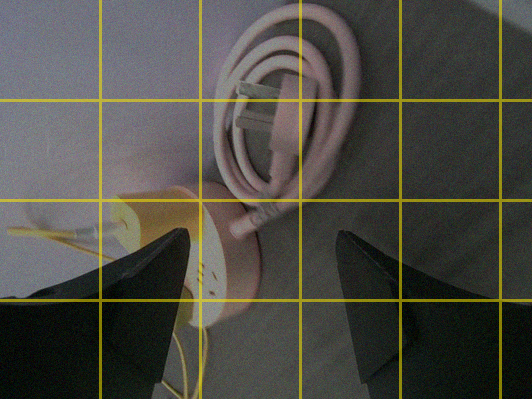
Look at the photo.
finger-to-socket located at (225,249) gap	5.2 cm
